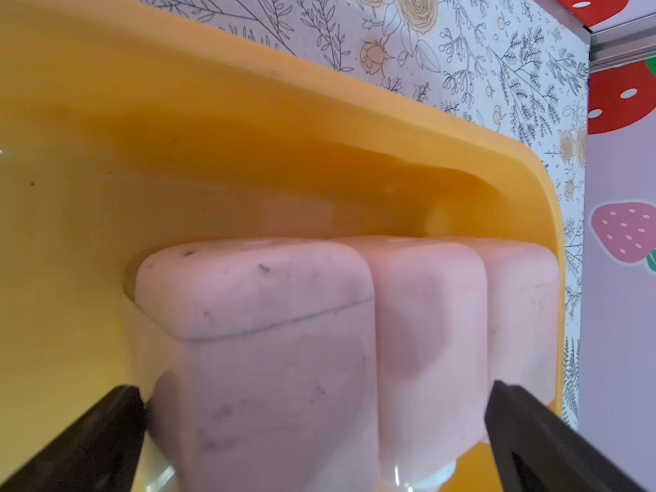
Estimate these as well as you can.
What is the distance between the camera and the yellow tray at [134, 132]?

Maybe 12.0 centimeters.

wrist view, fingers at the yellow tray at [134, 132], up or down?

Go up to aim at the yellow tray at [134, 132].

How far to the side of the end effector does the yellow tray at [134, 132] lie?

6.0 centimeters left, approximately.

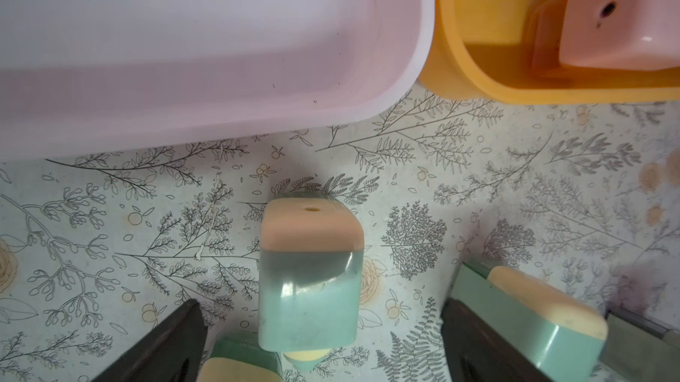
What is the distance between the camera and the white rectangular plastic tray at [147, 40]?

Maybe 17.1 centimeters.

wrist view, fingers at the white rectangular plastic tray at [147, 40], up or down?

Go up to aim at the white rectangular plastic tray at [147, 40].

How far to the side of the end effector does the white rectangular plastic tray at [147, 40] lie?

12.2 centimeters left, approximately.

